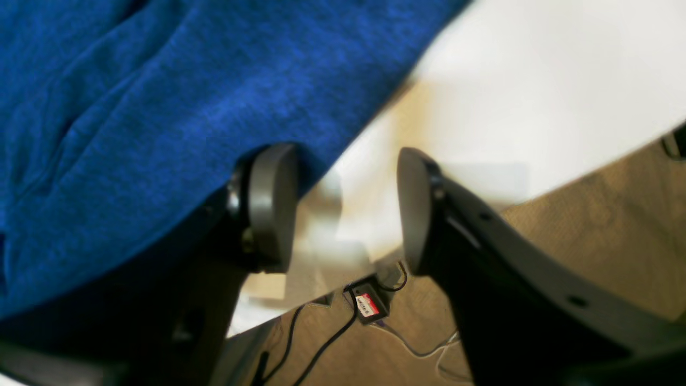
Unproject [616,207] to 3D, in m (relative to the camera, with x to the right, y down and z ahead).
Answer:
(0.770, 0.040, 0.821)

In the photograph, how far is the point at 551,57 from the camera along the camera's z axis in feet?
0.347

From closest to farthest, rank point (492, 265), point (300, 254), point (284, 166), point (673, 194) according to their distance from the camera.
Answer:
point (492, 265)
point (284, 166)
point (300, 254)
point (673, 194)

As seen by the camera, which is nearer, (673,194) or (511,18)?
(511,18)

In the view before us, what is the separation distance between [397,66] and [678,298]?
129.2cm

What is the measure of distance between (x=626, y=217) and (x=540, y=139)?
102.1cm

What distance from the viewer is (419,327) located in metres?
0.991

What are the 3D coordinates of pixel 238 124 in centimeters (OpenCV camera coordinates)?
(-4.3, -2.8, 12.1)

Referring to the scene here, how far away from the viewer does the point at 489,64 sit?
0.109 m

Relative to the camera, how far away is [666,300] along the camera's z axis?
0.866m

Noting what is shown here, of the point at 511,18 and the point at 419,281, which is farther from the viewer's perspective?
the point at 419,281

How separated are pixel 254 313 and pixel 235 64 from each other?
119 mm

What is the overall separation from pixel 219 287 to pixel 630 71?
154 mm

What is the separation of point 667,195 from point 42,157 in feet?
4.053

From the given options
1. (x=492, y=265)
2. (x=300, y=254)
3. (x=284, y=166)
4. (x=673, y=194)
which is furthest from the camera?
(x=673, y=194)

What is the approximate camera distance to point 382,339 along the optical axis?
1.024 metres

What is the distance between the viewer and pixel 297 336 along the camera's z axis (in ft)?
3.504

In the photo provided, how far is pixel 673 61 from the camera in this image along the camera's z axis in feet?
0.331

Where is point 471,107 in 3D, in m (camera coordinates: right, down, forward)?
(0.049, -0.033, 0.114)

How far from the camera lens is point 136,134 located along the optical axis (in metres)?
0.117

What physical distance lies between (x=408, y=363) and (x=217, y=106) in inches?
45.26

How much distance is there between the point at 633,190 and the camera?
0.806 meters

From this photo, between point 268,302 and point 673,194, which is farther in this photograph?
point 673,194
